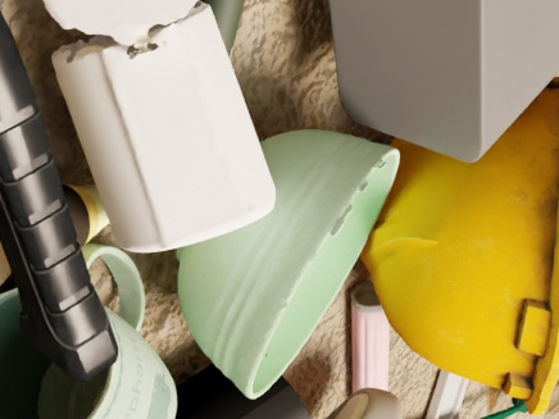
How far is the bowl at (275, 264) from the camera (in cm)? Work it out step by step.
Endpoints: (378, 142), (224, 376)
Real size: about 14.8 cm
Size in the image = sqrt((378 - 224)^2 + (376 - 142)^2) = 280 px
Focal length: about 1180 px
Depth = focal length * real size / size in the image = 1180 * 14.8 / 280 = 62.4 cm
